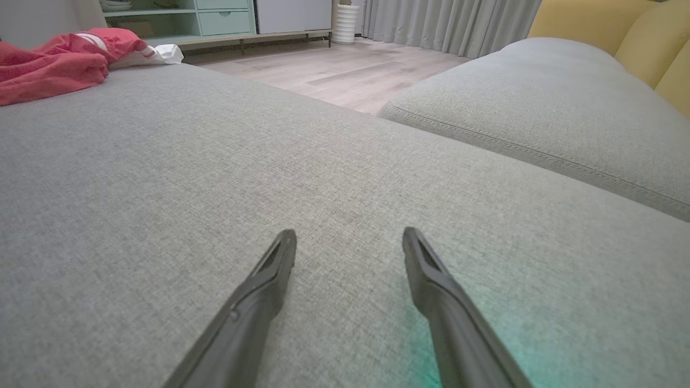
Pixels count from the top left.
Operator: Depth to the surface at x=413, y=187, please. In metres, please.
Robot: 0.157 m.
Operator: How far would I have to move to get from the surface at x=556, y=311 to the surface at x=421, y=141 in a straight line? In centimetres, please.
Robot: 15.6 cm.
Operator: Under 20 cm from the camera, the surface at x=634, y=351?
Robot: Yes.
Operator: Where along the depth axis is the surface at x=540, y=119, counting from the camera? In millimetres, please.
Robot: 374 mm.
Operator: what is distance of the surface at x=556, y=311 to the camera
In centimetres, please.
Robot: 10.0 cm.
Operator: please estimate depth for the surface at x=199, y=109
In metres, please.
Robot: 0.229 m.
